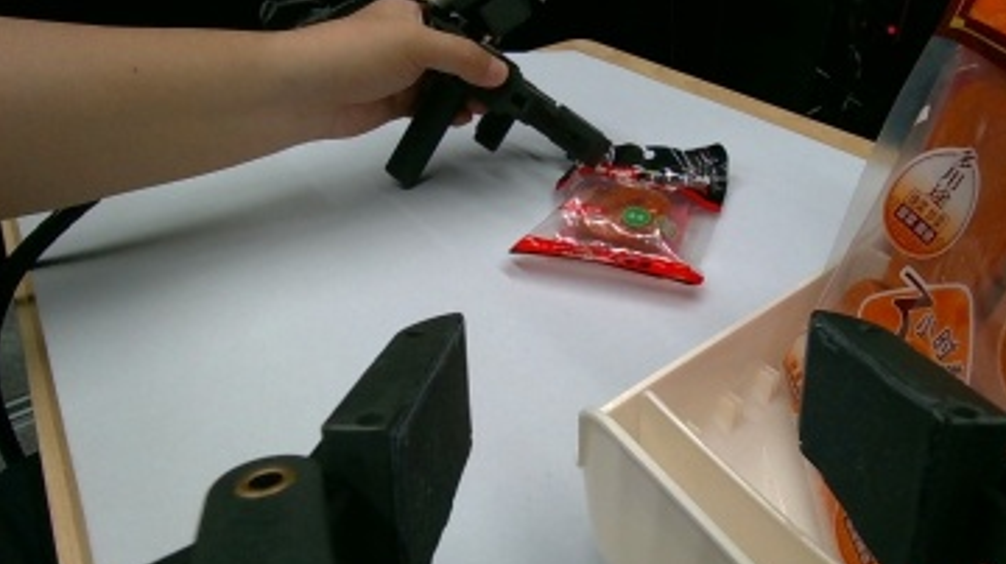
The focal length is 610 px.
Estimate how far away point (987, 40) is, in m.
0.18
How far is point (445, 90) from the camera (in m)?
0.39
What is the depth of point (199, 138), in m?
0.33
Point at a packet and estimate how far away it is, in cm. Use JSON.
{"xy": [632, 216], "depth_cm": 36.2}
